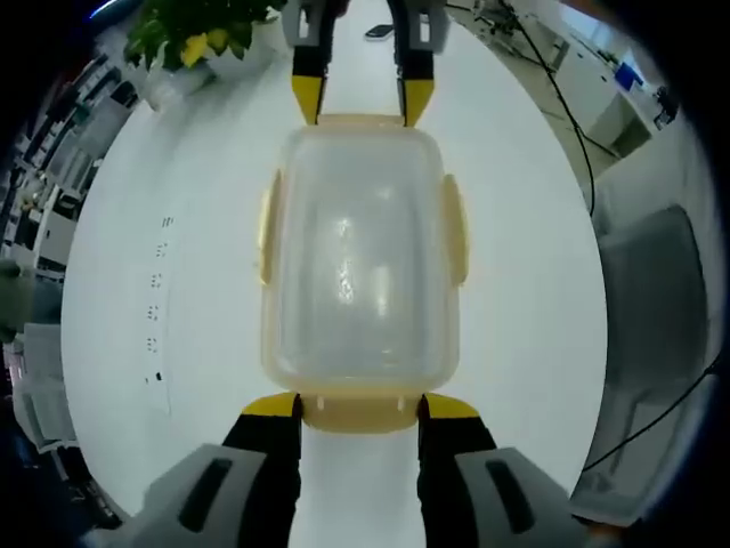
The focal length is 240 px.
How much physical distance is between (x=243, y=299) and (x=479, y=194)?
0.271 meters

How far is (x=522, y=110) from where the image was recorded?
0.830 feet

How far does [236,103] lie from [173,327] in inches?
14.90

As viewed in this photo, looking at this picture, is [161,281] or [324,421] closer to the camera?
[324,421]

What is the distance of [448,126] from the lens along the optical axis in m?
0.248

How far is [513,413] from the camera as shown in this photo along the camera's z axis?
0.181 m

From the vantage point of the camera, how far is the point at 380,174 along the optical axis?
0.171m

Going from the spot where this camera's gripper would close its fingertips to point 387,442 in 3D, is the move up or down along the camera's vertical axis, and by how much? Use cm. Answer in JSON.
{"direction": "down", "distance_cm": 9.4}

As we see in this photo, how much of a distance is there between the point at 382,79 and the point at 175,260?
0.399 m

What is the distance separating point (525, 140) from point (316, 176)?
0.300 m

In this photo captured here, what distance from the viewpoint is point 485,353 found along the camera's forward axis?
19.7 centimetres

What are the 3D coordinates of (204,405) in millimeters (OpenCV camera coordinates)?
(-177, 139, 203)

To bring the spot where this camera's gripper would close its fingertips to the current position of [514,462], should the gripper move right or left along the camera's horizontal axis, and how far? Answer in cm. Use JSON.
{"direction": "right", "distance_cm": 4.8}

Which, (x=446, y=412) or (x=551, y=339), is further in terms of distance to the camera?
(x=551, y=339)

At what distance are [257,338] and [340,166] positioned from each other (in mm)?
173

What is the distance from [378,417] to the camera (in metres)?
0.107

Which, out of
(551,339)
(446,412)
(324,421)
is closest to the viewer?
(446,412)

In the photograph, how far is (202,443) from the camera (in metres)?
0.193

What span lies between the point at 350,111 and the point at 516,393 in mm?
387

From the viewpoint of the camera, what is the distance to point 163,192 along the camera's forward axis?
0.880ft

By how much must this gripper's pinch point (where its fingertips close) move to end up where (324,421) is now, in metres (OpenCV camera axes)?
(-0.017, 0.021, -0.016)

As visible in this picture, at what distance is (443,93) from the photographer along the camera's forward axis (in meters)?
0.264

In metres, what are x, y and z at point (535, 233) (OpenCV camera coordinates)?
(0.194, -0.055, 0.214)

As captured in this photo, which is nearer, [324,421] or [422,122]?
[324,421]

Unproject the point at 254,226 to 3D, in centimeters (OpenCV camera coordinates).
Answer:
(-11.6, -6.0, 23.7)

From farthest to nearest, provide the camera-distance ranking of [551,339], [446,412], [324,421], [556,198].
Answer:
[556,198] > [551,339] > [324,421] > [446,412]

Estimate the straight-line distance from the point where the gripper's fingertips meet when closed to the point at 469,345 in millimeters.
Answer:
126
